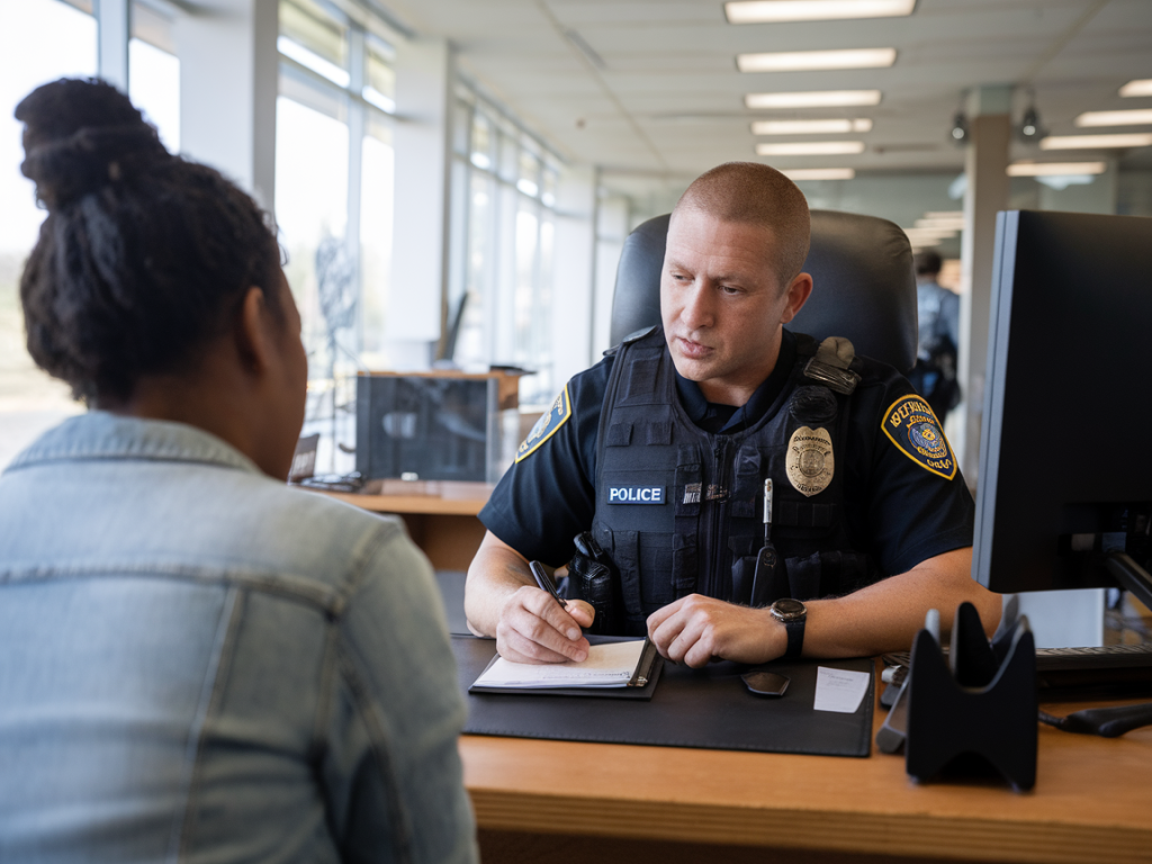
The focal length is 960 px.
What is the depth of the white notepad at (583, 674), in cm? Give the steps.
Edges: (475, 680), (640, 662)
True size ≈ 18.3 cm
Size in the image = √((640 − 475)² + (680 − 662)²) = 166 px
Distance = focal length × true size ÷ size in the image = 960 × 18.3 ÷ 166 = 105.8 cm
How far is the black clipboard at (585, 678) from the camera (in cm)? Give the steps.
Edges: (486, 666), (661, 670)
True size ≈ 18.3 cm
Size in the image = √((661 − 486)² + (670 − 666)²) = 175 px
Distance = focal length × true size ÷ size in the image = 960 × 18.3 ÷ 175 = 100.4 cm
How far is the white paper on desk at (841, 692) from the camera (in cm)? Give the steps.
Edges: (816, 681), (868, 686)
True size ≈ 5.6 cm
Size in the image = √((868 − 816)² + (686 − 681)²) = 52 px
Distance = focal length × true size ÷ size in the image = 960 × 5.6 ÷ 52 = 103.4 cm
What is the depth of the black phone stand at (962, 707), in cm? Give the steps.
Edges: (1022, 619), (1022, 790)
True size ≈ 14.3 cm
Size in the image = 790 − 619 = 171 px
Distance = focal length × true size ÷ size in the image = 960 × 14.3 ÷ 171 = 80.3 cm
